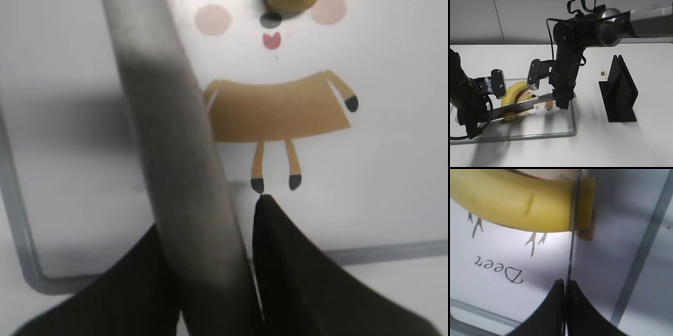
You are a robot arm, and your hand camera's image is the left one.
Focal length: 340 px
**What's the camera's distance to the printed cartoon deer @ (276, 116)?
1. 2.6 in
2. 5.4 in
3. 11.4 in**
2.

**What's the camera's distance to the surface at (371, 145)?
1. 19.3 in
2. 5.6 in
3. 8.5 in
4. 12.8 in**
2.

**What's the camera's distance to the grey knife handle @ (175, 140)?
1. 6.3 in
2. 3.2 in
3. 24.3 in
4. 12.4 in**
2.

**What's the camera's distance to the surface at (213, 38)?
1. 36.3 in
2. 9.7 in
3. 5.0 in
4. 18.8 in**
3.

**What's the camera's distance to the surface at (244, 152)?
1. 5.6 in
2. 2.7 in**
1.

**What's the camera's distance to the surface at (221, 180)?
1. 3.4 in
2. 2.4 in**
1.

